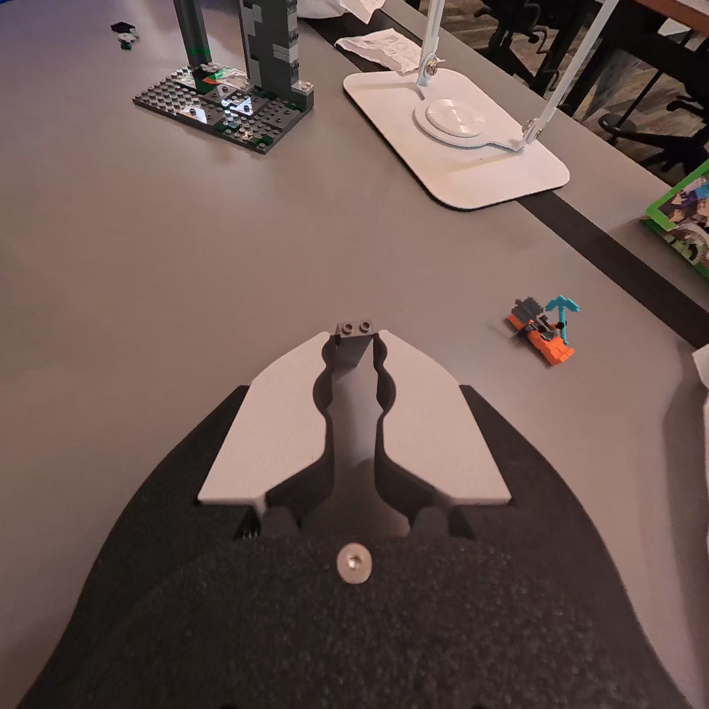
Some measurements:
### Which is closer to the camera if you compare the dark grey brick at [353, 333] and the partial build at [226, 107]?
The dark grey brick.

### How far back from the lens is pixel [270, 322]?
18.5 centimetres.

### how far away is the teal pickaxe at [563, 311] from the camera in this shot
19.3 centimetres.

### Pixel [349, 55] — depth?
35.9 centimetres.

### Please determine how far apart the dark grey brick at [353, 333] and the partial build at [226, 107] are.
27.9 centimetres.

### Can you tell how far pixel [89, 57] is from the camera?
28.5 centimetres.

